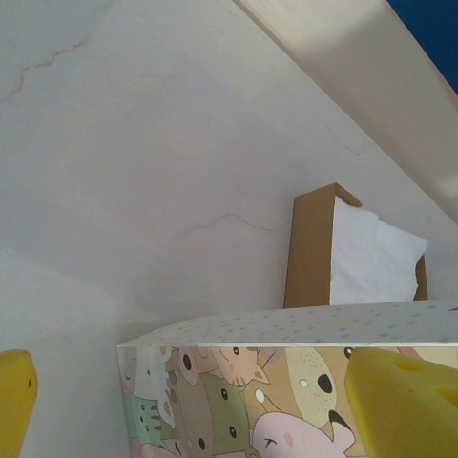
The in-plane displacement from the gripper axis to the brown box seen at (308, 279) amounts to 12.6 centimetres right and 14.4 centimetres down.
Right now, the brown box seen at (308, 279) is 32.3 centimetres from the gripper tips.
